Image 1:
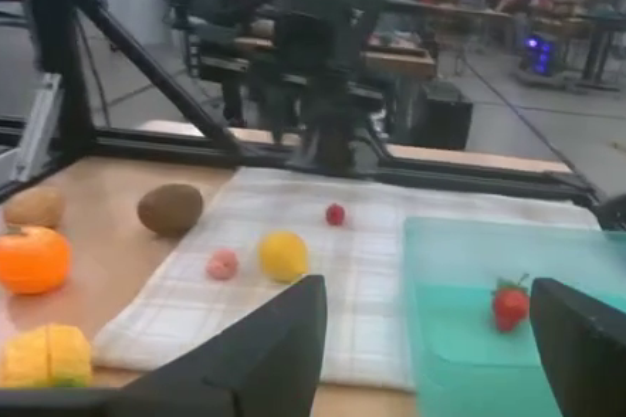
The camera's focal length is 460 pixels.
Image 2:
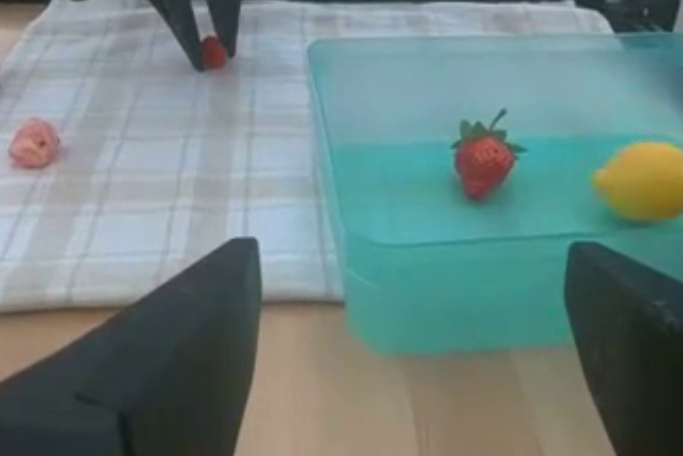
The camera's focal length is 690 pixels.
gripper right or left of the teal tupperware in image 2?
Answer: left
